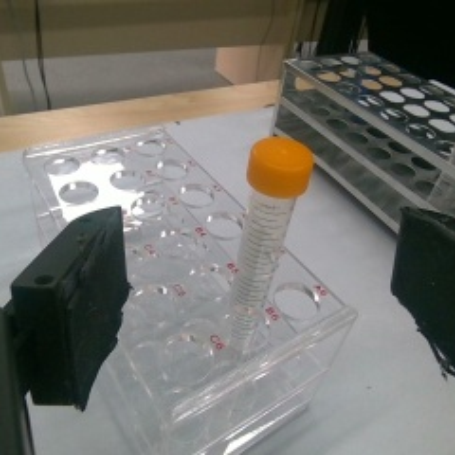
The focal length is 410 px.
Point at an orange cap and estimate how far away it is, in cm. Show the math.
Location: (281, 158)
Endpoints: (249, 161), (310, 173)
Span in pixels = sqrt((310 - 249)**2 + (173 - 161)**2) = 62 px
Physical span ~ 2.0 cm
Distance = focal length * physical span / span in pixels = 410 * 2.0 / 62 = 13.2 cm
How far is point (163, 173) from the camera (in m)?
0.211
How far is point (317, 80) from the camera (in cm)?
32.1
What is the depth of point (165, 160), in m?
0.217
